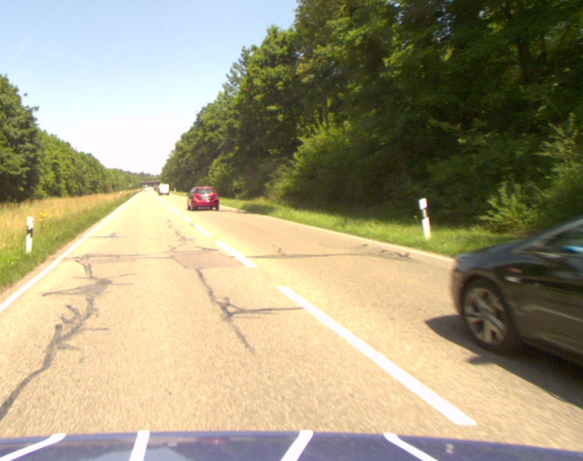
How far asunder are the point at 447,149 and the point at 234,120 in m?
42.3

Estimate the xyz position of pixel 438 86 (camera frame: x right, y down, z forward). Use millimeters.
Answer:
(4935, -5241, 19491)

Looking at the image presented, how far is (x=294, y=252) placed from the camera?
12868 millimetres

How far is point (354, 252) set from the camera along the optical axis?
43.7 ft

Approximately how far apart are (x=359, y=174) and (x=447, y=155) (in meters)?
3.74

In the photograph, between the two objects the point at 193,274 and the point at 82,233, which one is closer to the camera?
the point at 193,274

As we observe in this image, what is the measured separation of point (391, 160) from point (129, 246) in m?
12.5

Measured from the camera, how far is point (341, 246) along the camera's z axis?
1435 centimetres

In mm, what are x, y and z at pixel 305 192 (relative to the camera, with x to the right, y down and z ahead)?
(549, -2554, 33320)

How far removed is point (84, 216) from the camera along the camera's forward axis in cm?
2431

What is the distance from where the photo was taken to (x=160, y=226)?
67.9 ft

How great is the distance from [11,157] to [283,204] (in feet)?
74.7

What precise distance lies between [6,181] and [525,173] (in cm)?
3518

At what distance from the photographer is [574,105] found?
17.3 meters

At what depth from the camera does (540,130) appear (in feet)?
63.9

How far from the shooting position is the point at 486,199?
17.5 meters

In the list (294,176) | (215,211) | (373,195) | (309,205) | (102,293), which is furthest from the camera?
(294,176)

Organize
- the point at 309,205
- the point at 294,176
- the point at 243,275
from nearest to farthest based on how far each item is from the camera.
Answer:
the point at 243,275, the point at 309,205, the point at 294,176

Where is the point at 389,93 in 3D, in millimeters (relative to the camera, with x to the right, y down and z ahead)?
(3766, -5813, 22047)

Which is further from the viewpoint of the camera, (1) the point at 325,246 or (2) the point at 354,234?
(2) the point at 354,234

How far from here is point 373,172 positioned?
79.6 feet

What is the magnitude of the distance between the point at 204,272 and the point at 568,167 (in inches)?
400

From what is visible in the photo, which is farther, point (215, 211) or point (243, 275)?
point (215, 211)
